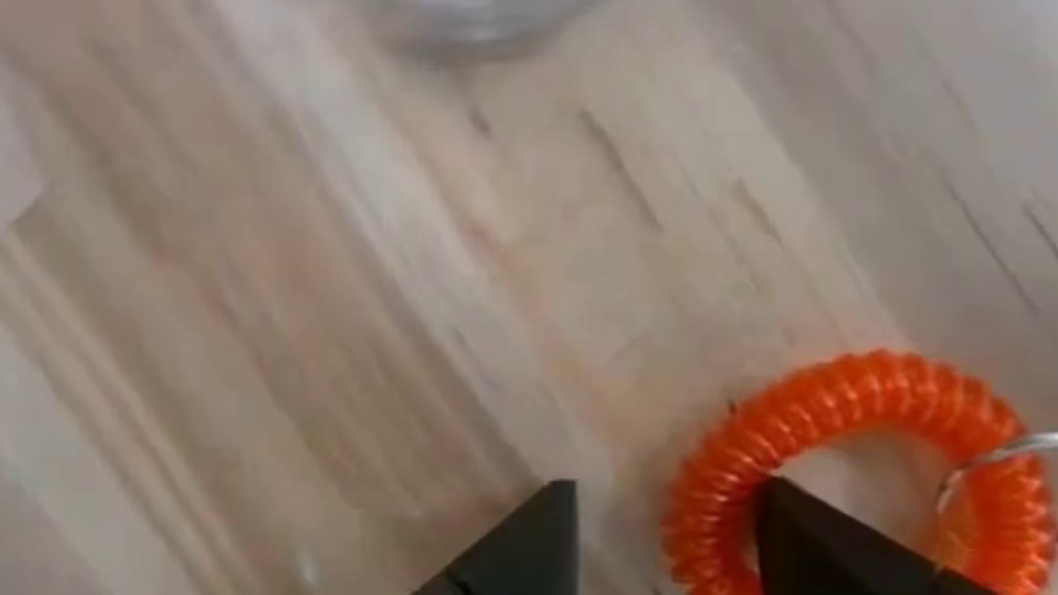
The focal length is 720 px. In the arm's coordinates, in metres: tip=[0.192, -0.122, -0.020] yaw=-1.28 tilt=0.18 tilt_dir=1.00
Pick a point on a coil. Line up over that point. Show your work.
Coil: at (710, 536)
Spot straight below the gripper: (671, 508)
Error right in the picture ≈ 0.005 m
Error up in the picture ≈ 0.000 m
Picture right, in the arm's axes = (cos(yaw), sin(yaw)) = (cos(-1.28), sin(-1.28)) = (0.287, -0.958)
Picture up, in the arm's axes = (-sin(yaw), cos(yaw)) = (0.958, 0.287)
Move = error right · picture right + error up · picture up = 0.005 · (0.287, -0.958) + 0.000 · (0.958, 0.287) = (0.001, -0.005) m
Target = tip + move = (0.192, -0.122) + (0.001, -0.005) = (0.193, -0.127) m
Distance to move = √(0.001² + (-0.005)²) = 0.005 m
Lined up already (within 0.02 m)? 0.005 < 0.02, so yes
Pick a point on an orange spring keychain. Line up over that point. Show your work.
Orange spring keychain: at (863, 495)
Spot straight below the gripper: (671, 508)
Error right in the picture ≈ 0.026 m
Error up in the picture ≈ 0.006 m
Picture right, in the arm's axes = (cos(yaw), sin(yaw)) = (cos(-1.28), sin(-1.28)) = (0.287, -0.958)
Picture up, in the arm's axes = (-sin(yaw), cos(yaw)) = (0.958, 0.287)
Move = error right · picture right + error up · picture up = 0.026 · (0.287, -0.958) + 0.006 · (0.958, 0.287) = (0.013, -0.023) m
Target = tip + move = (0.192, -0.122) + (0.013, -0.023) = (0.205, -0.145) m
Distance to move = √(0.013² + (-0.023)²) = 0.026 m
Lined up already (within 0.02 m)? 0.026 ≥ 0.02, so no
